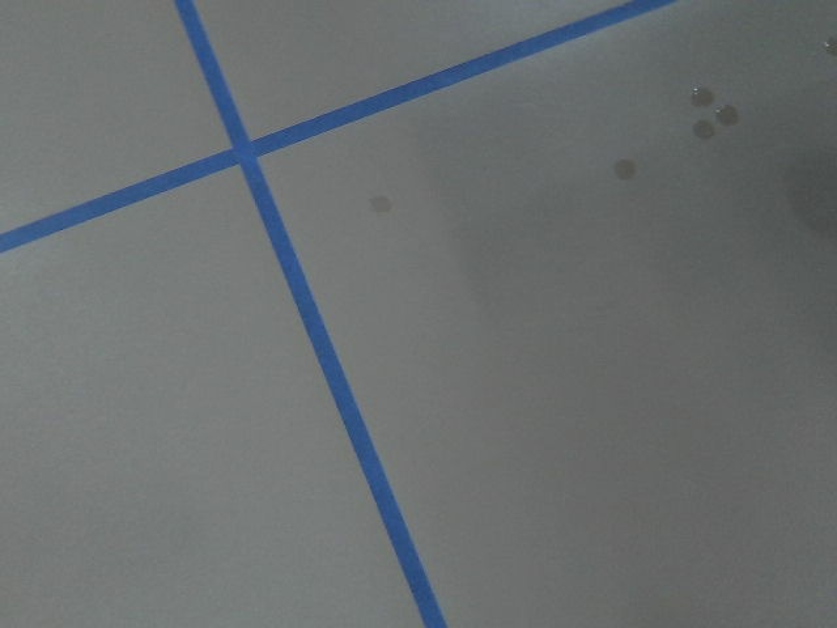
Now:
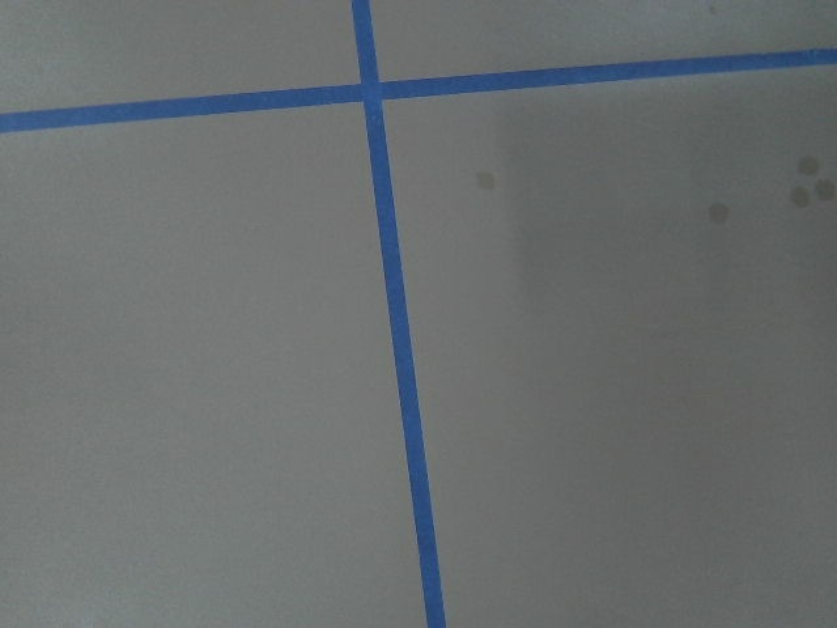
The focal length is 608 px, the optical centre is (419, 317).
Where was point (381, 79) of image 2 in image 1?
[251, 138]
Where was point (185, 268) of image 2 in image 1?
[103, 374]
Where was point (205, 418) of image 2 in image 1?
[159, 520]
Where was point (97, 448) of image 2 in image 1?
[56, 581]
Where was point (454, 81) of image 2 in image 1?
[323, 119]
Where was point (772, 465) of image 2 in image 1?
[764, 407]
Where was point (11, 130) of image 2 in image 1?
out of view
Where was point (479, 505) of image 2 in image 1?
[466, 535]
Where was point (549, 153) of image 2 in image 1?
[437, 160]
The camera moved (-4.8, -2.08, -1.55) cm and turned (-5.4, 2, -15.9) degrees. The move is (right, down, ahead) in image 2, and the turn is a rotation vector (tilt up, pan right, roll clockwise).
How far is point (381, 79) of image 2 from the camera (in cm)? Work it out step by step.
Match in image 1: (251, 138)
Lens distortion: small
Corrected for the turn = (251, 138) rotated by (5.4, -2, 15.9) degrees = (288, 28)
Parallax in x = 288 - 381 = -93 px
Pixels from centre = 288 - 419 = -131 px
Depth = (focal length · move right - pixels from centre · move ahead) / parallax = (608 · (-4.8) - (-131) · (-1.55)) / (-93) = (-2918.4 - 203.05) / (-93) = -3121.45 / (-93) = 33.6 cm
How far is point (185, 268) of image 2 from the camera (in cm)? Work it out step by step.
Match in image 1: (103, 374)
Lens distortion: small
Corrected for the turn = (103, 374) rotated by (5.4, -2, 15.9) degrees = (79, 224)
Parallax in x = 79 - 185 = -106 px
Pixels from centre = 79 - 419 = -340 px
Depth = (focal length · move right - pixels from centre · move ahead) / parallax = (608 · (-4.8) - (-340) · (-1.55)) / (-106) = (-2918.4 - 527) / (-106) = -3445.4 / (-106) = 32.5 cm
